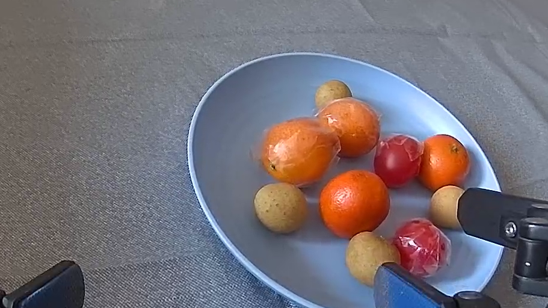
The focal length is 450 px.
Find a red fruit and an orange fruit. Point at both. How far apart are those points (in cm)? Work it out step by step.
Red fruit: pixel (399, 154), depth ≈ 25.5 cm
Orange fruit: pixel (356, 203), depth ≈ 22.1 cm
Offset in the image plane ≈ 4.5 cm
Depth offset = 25.5 - 22.1 = 3.4 cm
Total distance = sqrt(offset in the image plane^2 + depth offset^2) = sqrt(4.5^2 + 3.4^2) = 5.6 cm
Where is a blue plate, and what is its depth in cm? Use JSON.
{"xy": [272, 89], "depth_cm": 29.6}
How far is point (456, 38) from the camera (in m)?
0.425
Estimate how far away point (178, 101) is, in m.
0.295
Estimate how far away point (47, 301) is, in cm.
11.1
